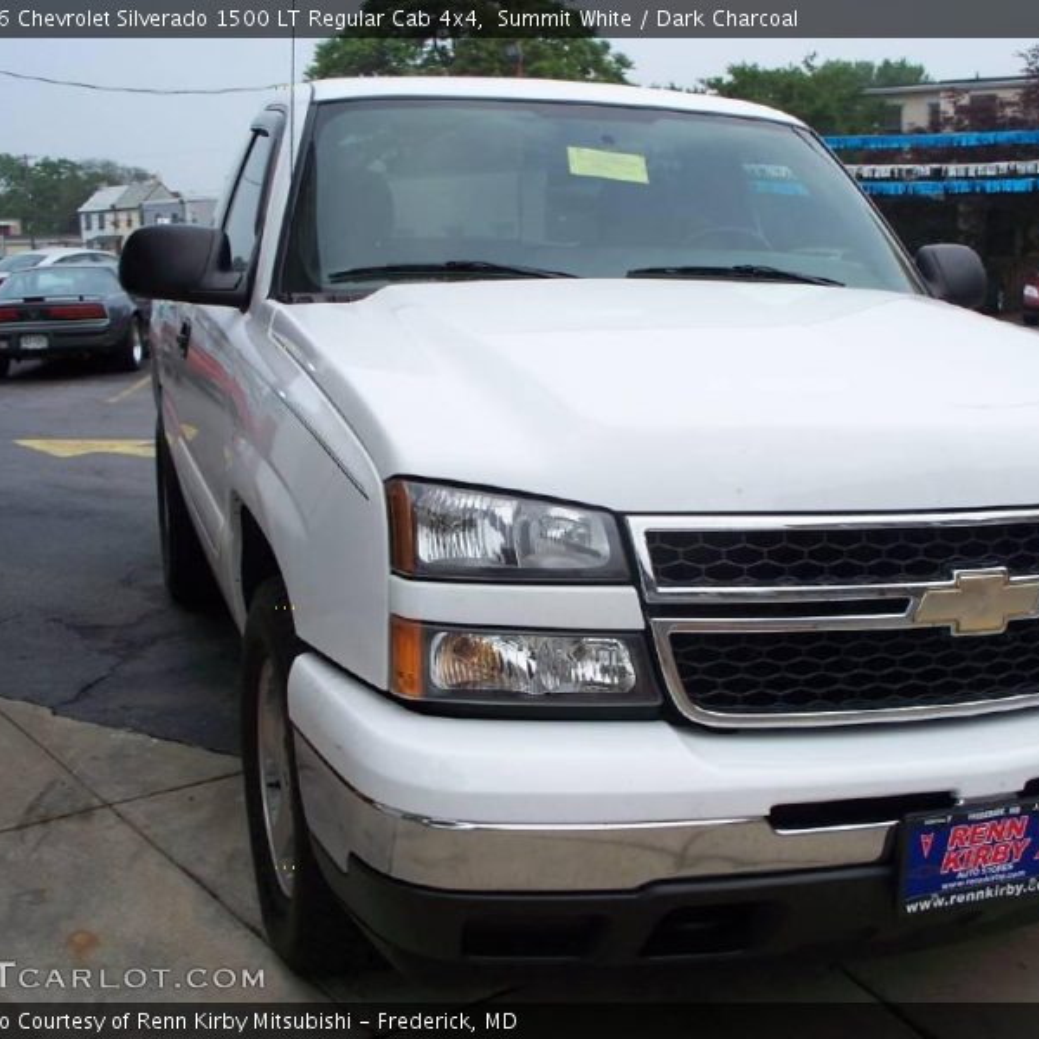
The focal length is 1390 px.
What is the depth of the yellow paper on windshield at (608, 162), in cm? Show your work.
Endpoints: (567, 160), (647, 170)
Real size ≈ 21.6 cm
Apparent size = √((647 − 567)² + (170 − 160)²) = 81 px
Distance from the camera = focal length × real size ÷ apparent size = 1390 × 21.6 ÷ 81 = 370.7 cm
